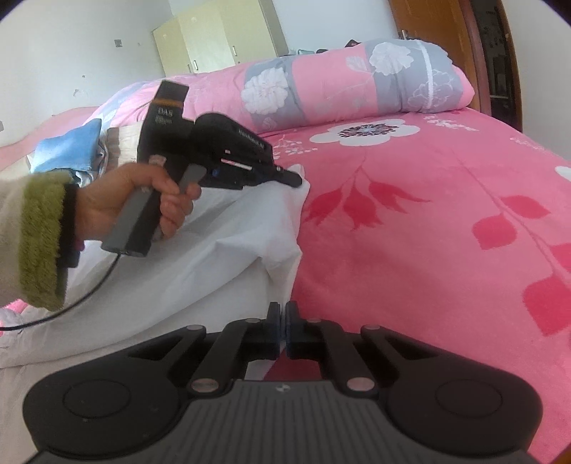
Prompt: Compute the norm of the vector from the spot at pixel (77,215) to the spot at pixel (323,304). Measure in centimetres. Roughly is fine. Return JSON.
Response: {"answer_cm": 23}

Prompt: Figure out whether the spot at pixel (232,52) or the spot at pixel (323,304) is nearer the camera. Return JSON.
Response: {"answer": "spot at pixel (323,304)"}

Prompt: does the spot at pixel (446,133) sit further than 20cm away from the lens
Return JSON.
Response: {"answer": true}

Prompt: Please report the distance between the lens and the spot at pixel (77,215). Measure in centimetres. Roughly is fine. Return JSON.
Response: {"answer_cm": 20}

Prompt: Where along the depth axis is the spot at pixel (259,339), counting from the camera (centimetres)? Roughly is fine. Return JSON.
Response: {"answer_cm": 9}

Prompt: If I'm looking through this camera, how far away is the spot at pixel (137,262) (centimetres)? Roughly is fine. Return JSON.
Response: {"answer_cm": 25}

